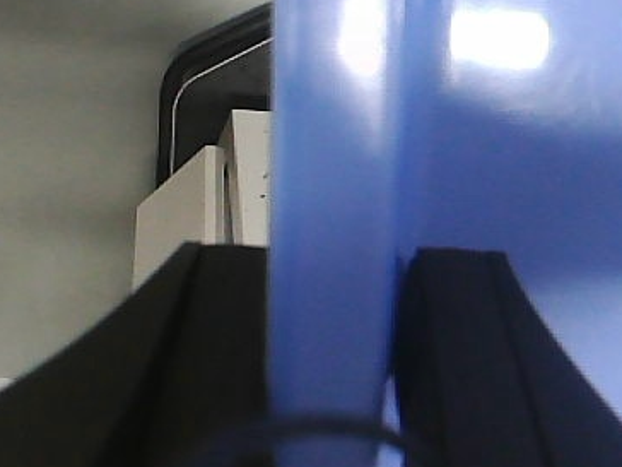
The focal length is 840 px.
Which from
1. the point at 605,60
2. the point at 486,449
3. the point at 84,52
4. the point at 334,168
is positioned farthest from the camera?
the point at 84,52

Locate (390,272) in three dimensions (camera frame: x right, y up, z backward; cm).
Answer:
(1.0, -0.5, -10.3)

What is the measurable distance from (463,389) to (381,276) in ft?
0.073

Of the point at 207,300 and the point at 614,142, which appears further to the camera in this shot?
the point at 614,142

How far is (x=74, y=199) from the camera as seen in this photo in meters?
1.046

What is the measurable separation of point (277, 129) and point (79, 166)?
97.9cm

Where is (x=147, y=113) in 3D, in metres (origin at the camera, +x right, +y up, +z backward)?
(-0.206, 0.151, -1.058)

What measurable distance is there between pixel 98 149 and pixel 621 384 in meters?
0.946

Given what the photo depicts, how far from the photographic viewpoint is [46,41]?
960 millimetres

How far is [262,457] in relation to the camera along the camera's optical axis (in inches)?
3.55

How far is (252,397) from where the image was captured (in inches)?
3.45

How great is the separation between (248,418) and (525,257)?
7.3cm

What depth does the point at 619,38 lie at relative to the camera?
129 mm

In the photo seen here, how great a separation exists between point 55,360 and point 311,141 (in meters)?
0.036

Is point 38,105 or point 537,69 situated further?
point 38,105

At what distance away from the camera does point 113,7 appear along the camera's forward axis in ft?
3.144

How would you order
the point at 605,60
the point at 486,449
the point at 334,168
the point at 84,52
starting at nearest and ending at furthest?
the point at 486,449 < the point at 334,168 < the point at 605,60 < the point at 84,52

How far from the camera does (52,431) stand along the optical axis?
0.072 metres

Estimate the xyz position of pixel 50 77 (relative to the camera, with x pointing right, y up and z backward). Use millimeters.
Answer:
(-304, 182, -979)

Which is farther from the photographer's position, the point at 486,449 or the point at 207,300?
the point at 207,300

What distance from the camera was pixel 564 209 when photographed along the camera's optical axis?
0.459 feet

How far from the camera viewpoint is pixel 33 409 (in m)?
0.075
